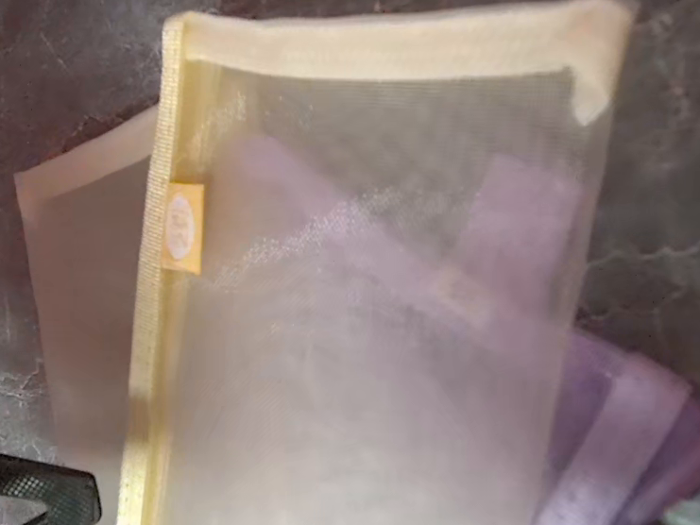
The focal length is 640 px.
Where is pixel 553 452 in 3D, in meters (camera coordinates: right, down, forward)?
(0.038, 0.033, 0.117)

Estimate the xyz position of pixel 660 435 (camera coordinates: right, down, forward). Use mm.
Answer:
(51, 27, 105)

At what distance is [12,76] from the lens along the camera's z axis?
0.25 metres

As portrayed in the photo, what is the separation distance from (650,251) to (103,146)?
172 millimetres

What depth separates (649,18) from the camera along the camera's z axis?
0.12 metres

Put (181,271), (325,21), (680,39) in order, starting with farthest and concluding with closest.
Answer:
(181,271) → (325,21) → (680,39)

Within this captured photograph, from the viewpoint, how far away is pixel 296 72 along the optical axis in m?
0.15

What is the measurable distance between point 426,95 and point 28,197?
0.18 meters

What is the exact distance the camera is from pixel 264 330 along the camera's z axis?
6.19 inches

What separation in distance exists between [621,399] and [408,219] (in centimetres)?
5.3

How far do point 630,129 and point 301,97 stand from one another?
7.0cm

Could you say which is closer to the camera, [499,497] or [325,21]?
[499,497]

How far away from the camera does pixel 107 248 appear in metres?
0.22

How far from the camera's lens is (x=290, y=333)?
6.01 inches

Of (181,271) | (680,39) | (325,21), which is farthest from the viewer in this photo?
(181,271)

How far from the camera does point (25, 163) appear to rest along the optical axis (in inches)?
9.74

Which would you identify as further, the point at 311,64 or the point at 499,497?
the point at 311,64

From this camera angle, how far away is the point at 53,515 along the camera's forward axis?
183 mm

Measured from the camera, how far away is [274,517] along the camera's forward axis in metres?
0.16

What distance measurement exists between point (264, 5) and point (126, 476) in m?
0.13

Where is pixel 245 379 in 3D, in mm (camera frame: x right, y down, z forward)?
(-27, 28, 162)

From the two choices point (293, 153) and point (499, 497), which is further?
point (293, 153)

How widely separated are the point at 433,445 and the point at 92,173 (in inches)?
5.98
